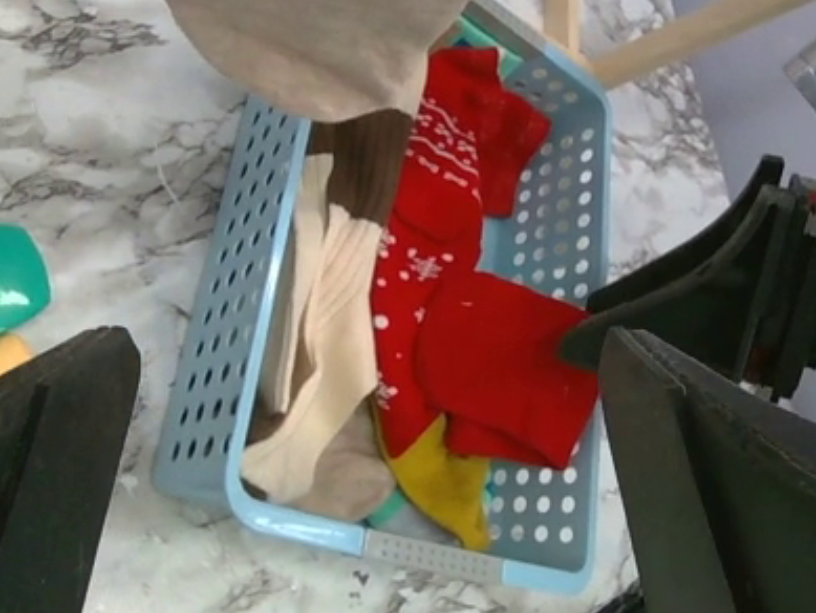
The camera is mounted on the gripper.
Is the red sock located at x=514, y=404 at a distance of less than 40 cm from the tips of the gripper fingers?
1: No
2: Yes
2

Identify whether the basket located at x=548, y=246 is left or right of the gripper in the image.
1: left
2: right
2

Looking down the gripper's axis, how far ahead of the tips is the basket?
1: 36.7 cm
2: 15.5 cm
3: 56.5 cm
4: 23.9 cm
4

